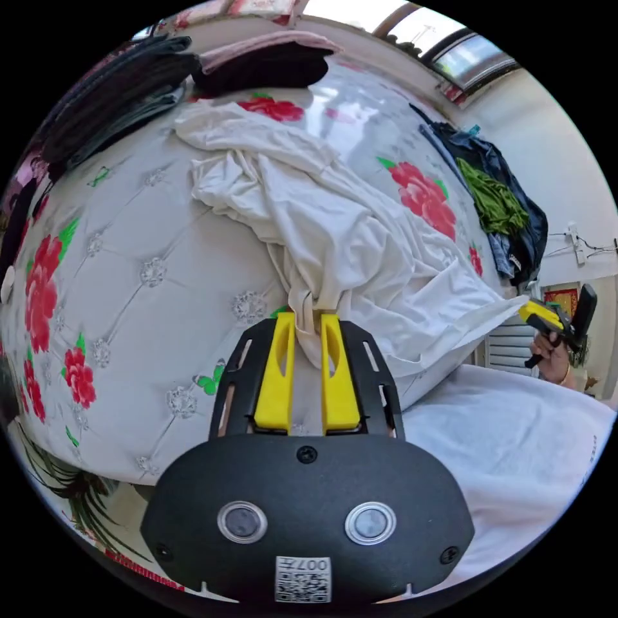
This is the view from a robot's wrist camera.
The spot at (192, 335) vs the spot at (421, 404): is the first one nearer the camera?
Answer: yes
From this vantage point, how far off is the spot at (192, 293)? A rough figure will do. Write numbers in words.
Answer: sixteen centimetres
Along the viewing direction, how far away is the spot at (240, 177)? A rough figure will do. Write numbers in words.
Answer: seventeen centimetres
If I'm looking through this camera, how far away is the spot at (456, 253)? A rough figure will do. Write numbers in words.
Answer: twenty-nine centimetres
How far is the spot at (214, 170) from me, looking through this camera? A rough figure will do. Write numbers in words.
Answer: sixteen centimetres
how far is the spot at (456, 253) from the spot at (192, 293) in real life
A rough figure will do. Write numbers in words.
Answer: forty-five centimetres
